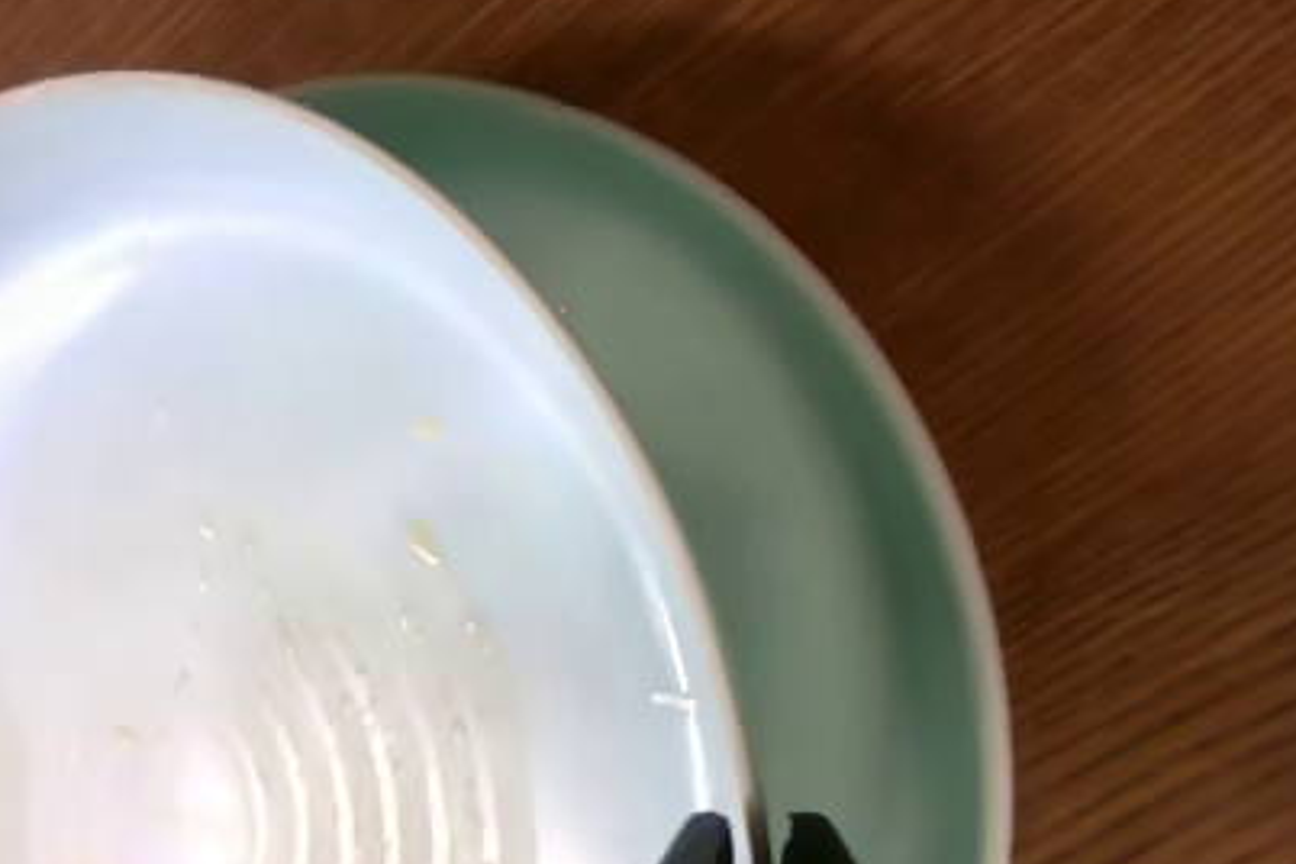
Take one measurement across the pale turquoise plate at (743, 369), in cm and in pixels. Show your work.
Real size ≈ 13.8 cm
Edge pixels: (492, 88), (1009, 856)
Size in the image = √((1009 - 492)² + (856 - 88)²) = 926 px
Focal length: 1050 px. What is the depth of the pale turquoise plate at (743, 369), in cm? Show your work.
Depth = focal length · real size / size in the image = 1050 · 13.8 / 926 = 15.6 cm
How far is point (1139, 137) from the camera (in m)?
0.14
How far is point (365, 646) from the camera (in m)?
0.12
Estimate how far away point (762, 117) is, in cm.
15.4
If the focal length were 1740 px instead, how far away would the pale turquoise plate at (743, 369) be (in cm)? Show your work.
Depth = focal length · real size / size in the image = 1740 · 13.8 / 926 = 25.9 cm
